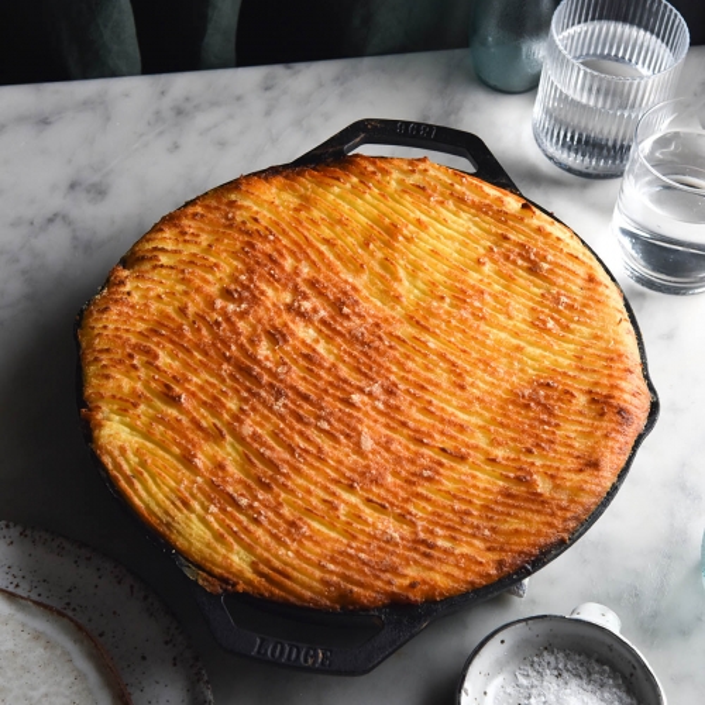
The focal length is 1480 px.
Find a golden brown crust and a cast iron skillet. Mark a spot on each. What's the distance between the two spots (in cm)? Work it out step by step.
Golden brown crust: pixel (363, 381), depth: about 82.3 cm
Cast iron skillet: pixel (381, 623), depth: about 76.0 cm
Gap in the image plane: about 12.3 cm
Depth gap = 82.3 - 76.0 = 6.3 cm
Total distance = sqrt(gap in the image plane^2 + depth gap^2) = sqrt(12.3^2 + 6.3^2) = 13.8 cm
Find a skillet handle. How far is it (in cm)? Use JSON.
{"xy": [312, 652], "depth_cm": 74.6}
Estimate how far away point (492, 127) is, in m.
1.076
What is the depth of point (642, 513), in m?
0.882
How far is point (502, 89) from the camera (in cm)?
109.0
